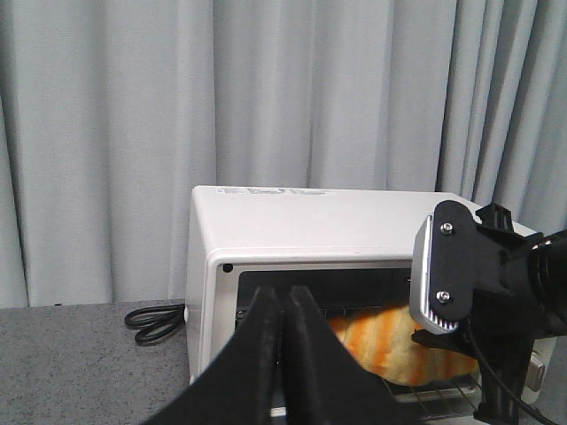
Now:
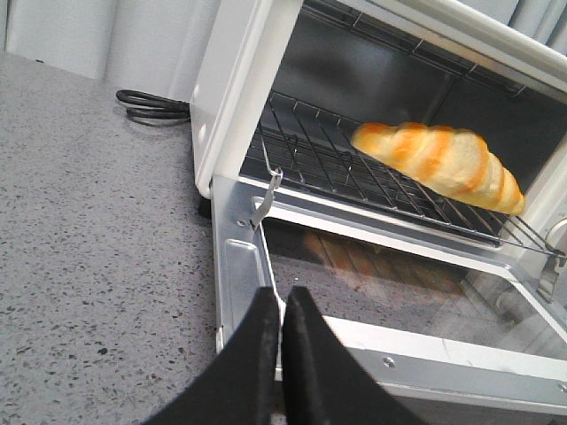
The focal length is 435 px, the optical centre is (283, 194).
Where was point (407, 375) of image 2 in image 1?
out of view
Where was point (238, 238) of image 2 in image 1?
out of view
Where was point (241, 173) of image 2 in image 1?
hidden
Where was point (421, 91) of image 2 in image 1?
hidden
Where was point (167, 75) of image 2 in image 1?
[164, 276]
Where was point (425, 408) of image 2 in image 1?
out of view
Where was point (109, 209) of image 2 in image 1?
out of view
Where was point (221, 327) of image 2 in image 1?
out of view
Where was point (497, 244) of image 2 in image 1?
[468, 386]
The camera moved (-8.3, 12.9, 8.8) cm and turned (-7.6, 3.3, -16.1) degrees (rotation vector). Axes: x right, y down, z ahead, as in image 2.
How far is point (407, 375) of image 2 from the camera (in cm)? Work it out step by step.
In image 1: out of view, so can't triangulate
Depth ≈ 19.6 cm
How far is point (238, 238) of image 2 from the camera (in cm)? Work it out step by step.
In image 1: out of view, so can't triangulate
Depth ≈ 25.0 cm
